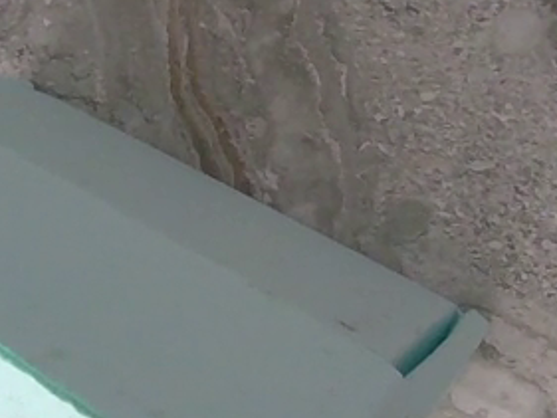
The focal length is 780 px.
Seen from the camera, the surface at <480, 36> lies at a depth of 200 mm.
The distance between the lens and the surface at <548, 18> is 194 mm.
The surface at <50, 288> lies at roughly 116 mm from the camera.
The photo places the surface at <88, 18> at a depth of 240 mm.
